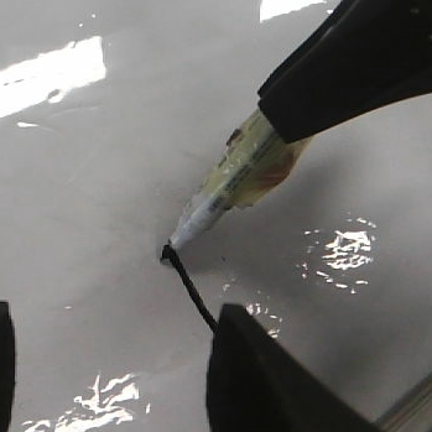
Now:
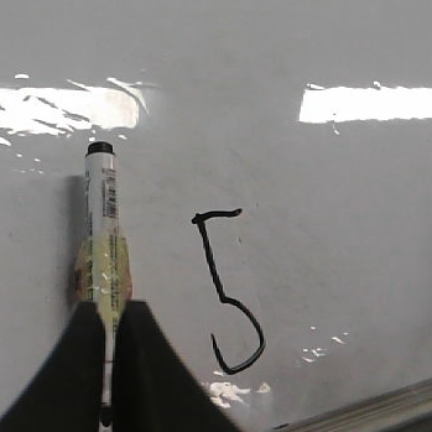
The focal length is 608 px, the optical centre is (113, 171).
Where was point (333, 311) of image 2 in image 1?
[351, 303]
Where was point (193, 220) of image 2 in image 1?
[164, 255]
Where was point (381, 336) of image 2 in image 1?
[411, 309]
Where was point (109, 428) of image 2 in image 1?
on the gripper
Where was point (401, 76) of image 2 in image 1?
out of view
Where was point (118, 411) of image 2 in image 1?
on the gripper
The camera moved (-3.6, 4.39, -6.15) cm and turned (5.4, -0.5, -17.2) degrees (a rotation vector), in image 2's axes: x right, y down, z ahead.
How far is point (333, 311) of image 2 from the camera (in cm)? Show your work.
Same point in image 1: (351, 303)
Lens distortion: small
With the camera's turn undone = (351, 303) rotated by (-5.4, 0.5, 17.2) degrees = (304, 433)
Parallax in y = 433 − 311 = 122 px
Pixels from centre = 433 − 171 = 262 px
Depth = (focal length × move down − pixels from centre × move ahead) / parallax = (608 × 4.39 − 262 × (-6.15)) / 122 = (2669.12 − (-1611.3)) / 122 = 4280.42 / 122 = 35.1 cm
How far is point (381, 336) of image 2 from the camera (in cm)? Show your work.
Same point in image 1: (411, 309)
Lens distortion: small
With the camera's turn undone = (411, 309) rotated by (-5.4, 0.5, 17.2) degrees = (363, 458)
Parallax in y = 458 − 336 = 122 px
Pixels from centre = 458 − 171 = 287 px
Depth = (focal length × move down − pixels from centre × move ahead) / parallax = (608 × 4.39 − 287 × (-6.15)) / 122 = (2669.12 − (-1765.05)) / 122 = 4434.17 / 122 = 36.3 cm
